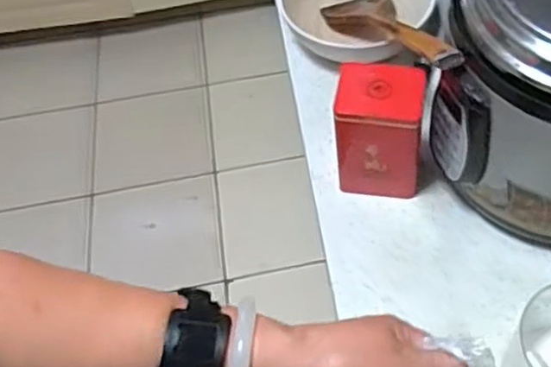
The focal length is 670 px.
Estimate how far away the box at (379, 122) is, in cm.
69.9
